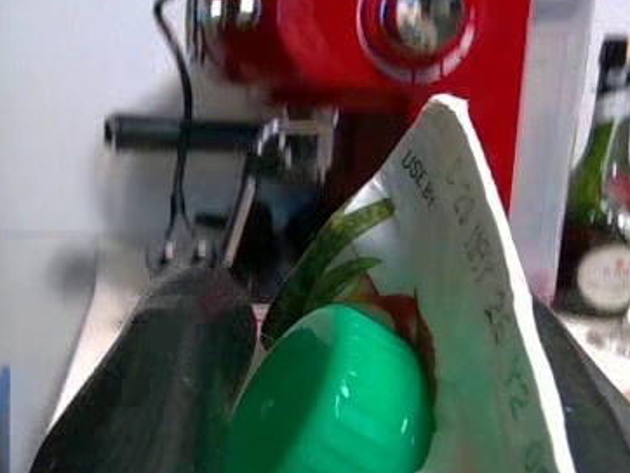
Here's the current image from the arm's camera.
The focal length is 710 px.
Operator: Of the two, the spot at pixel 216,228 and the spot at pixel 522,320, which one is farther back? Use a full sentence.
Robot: Between the spot at pixel 216,228 and the spot at pixel 522,320, the object deeper in the scene is the spot at pixel 216,228.
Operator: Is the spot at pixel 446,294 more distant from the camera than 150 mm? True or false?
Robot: false
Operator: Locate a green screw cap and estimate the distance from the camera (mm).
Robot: 326,444, 74 mm
